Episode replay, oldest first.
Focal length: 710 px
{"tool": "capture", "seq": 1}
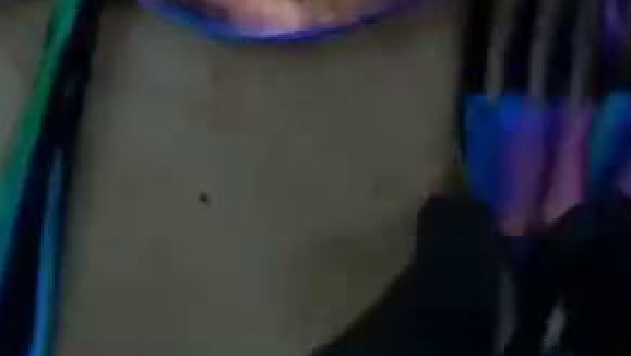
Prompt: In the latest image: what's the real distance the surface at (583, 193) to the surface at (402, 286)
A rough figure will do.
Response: 4 cm.

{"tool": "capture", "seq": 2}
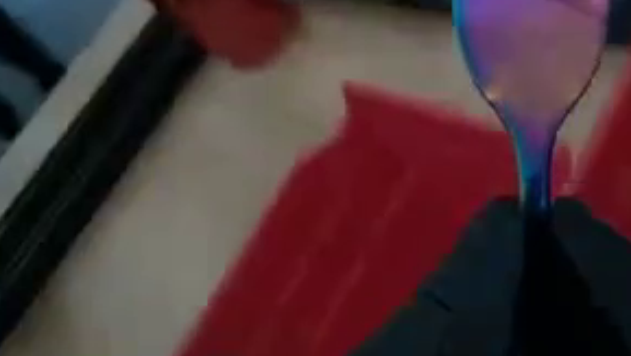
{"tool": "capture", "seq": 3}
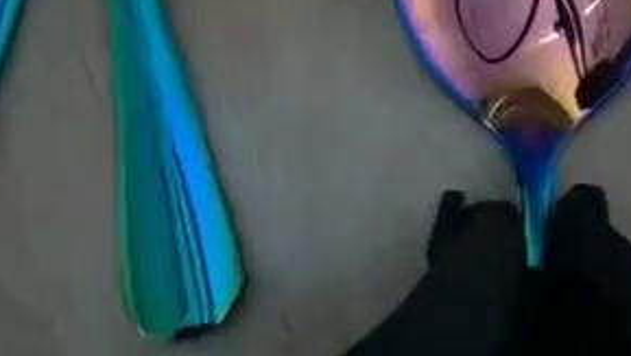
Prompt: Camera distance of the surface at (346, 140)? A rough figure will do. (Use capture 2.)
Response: 27 cm.

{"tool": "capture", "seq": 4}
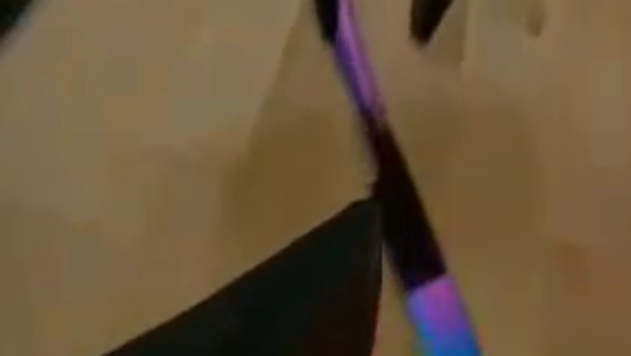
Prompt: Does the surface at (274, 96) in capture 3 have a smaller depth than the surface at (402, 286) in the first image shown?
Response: No.

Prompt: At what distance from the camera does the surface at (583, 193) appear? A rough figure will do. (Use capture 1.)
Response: 10 cm.

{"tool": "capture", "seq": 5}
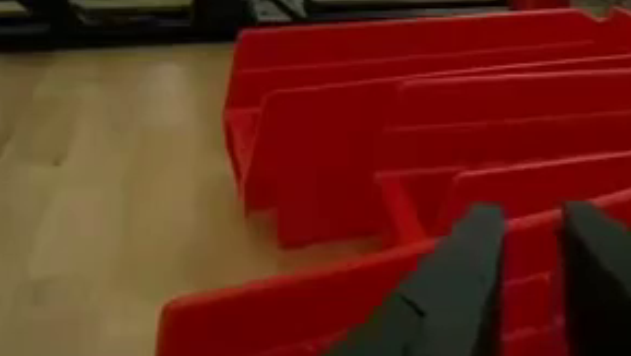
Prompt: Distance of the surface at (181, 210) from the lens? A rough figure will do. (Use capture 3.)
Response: 11 cm.

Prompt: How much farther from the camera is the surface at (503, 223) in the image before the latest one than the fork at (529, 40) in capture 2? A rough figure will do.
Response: 19 cm.

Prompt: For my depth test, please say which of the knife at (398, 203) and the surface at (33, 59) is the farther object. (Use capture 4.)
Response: The surface at (33, 59).

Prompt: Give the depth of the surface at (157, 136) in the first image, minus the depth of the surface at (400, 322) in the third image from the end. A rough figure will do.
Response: 3 cm.

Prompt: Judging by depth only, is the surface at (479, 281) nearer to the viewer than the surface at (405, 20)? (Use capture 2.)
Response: Yes.

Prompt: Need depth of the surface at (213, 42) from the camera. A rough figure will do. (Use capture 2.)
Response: 48 cm.

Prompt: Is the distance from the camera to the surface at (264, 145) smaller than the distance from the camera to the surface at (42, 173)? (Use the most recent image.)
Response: Yes.

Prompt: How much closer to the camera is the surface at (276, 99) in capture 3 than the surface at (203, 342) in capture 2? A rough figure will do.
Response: 14 cm.

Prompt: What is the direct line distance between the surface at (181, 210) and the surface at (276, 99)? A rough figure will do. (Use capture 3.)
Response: 2 cm.

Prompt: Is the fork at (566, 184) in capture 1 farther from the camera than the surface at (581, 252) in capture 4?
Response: No.

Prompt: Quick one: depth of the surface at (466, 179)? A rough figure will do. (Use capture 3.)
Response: 10 cm.

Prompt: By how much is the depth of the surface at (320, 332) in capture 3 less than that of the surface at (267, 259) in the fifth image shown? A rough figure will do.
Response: 30 cm.

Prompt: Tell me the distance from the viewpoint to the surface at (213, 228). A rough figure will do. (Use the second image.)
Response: 44 cm.

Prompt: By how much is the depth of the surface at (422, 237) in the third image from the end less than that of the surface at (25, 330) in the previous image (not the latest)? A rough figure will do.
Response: 16 cm.

